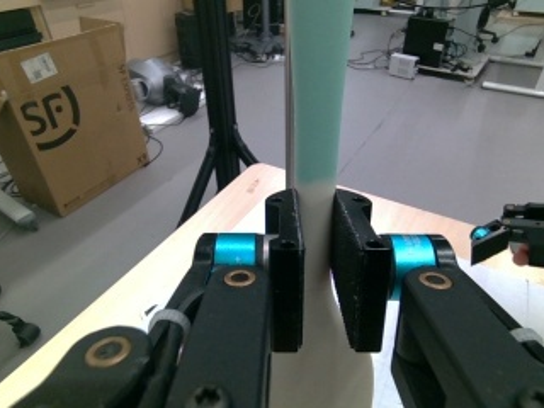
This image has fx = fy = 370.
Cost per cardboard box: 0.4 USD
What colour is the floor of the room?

The floor is grey.

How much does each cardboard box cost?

Each cardboard box costs 0.4 USD.

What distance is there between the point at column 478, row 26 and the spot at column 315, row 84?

around 3780 mm

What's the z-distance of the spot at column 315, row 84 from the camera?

around 82 mm

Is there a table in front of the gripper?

Yes, there is a table in front of the gripper.

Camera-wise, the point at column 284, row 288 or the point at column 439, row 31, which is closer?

the point at column 284, row 288

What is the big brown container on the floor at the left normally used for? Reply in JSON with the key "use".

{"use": "packing and shipping goods"}

